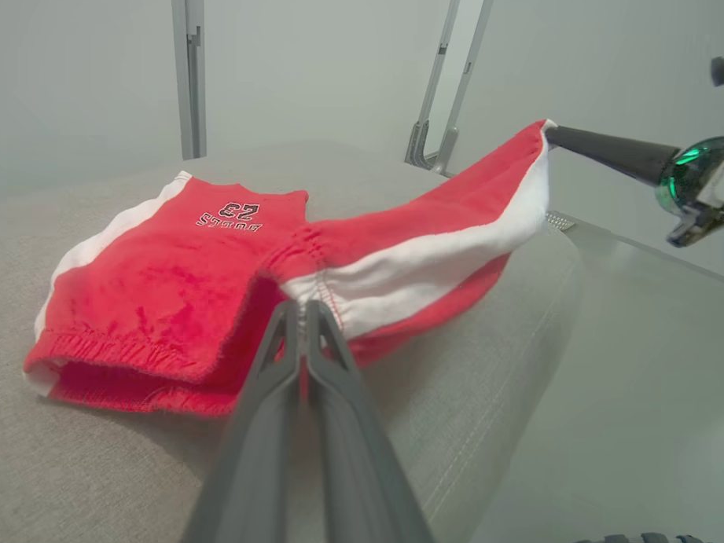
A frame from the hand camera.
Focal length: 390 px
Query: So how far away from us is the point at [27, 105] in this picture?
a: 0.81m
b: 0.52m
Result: b
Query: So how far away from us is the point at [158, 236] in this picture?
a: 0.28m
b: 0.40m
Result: a
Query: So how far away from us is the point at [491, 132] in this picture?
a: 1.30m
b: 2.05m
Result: a
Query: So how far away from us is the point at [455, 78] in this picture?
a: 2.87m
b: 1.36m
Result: b
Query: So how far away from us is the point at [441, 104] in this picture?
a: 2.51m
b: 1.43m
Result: b
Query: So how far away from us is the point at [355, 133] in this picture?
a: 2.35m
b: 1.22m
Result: b
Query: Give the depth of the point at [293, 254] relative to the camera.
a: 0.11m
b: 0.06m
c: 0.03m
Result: a
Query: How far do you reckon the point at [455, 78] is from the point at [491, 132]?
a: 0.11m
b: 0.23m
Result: b
